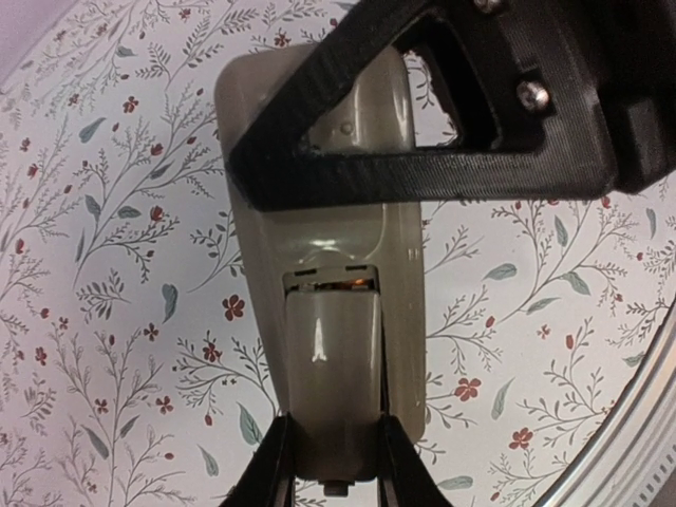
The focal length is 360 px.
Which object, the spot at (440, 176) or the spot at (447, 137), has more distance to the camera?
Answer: The farther one is the spot at (447, 137).
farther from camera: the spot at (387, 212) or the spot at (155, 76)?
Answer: Probably the spot at (155, 76).
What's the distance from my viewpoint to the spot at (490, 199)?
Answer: Roughly 69 mm.
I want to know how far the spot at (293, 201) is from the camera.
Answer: The spot at (293, 201) sits about 76 mm away.
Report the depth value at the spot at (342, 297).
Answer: Looks like 85 mm.
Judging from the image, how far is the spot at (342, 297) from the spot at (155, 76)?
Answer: Roughly 292 mm in a straight line.
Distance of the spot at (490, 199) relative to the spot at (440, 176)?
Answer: approx 11 mm
